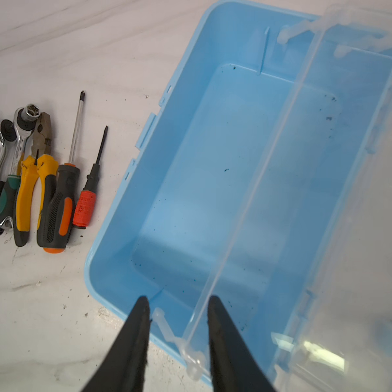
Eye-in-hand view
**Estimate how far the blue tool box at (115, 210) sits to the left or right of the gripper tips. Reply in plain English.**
Lining my fingers up with the blue tool box at (115, 210) takes a sideways move of 0.049 m left.

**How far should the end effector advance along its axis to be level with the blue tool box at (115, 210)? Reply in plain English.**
Counting only the direction the gripper points, the blue tool box at (115, 210) is ahead of the jaw tips by 0.096 m.

